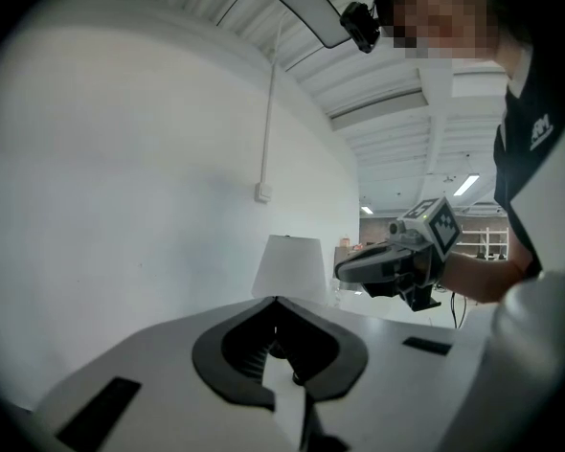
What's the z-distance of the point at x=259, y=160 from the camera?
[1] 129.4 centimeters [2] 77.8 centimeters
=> 2
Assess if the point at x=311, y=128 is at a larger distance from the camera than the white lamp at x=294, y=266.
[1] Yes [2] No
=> 1
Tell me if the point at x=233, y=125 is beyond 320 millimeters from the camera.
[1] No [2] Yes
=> 2
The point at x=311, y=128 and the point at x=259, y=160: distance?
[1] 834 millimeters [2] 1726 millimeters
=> 1
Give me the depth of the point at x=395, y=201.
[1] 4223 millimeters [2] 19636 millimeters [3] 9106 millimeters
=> 1
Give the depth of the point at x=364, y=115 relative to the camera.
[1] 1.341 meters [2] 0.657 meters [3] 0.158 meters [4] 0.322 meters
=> 1
